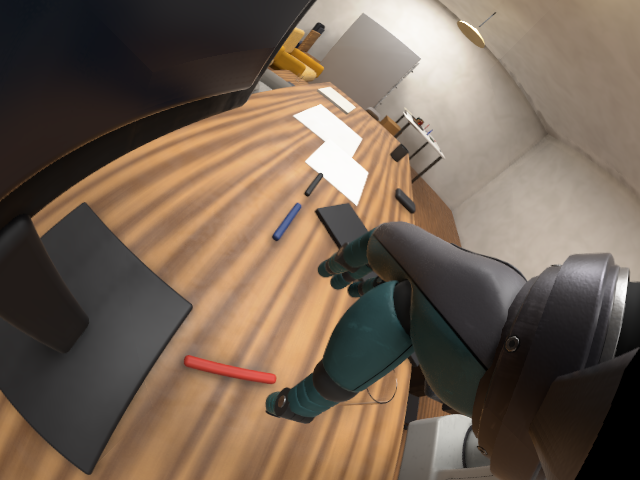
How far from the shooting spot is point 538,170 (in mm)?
3102

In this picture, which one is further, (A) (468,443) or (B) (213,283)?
(A) (468,443)

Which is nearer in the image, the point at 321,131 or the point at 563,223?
the point at 321,131

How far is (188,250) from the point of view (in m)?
0.341

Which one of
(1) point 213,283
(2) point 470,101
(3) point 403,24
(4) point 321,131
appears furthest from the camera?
(2) point 470,101

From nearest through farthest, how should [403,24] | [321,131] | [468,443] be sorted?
[468,443] → [321,131] → [403,24]

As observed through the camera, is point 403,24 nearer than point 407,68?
No

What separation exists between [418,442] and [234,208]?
2.093 feet

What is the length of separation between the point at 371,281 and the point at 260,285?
24.8 cm

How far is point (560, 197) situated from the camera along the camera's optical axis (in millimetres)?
2428

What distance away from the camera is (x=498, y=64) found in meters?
2.868

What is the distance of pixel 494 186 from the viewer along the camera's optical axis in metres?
4.081

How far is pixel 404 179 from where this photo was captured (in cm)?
120.3

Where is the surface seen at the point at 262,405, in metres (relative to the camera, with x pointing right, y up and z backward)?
(-0.078, -0.226, -0.280)

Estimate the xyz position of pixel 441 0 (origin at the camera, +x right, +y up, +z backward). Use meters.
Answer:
(2.092, 4.123, -2.447)

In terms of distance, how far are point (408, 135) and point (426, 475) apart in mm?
5004

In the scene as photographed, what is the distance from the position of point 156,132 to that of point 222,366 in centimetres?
27.1

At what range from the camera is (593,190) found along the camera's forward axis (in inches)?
73.21

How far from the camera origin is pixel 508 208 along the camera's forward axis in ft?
11.217

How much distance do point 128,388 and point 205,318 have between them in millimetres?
146

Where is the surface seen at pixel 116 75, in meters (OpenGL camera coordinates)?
(-0.089, 0.072, -0.065)

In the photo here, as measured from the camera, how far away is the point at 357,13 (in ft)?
10.250

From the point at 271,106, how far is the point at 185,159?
0.471 meters
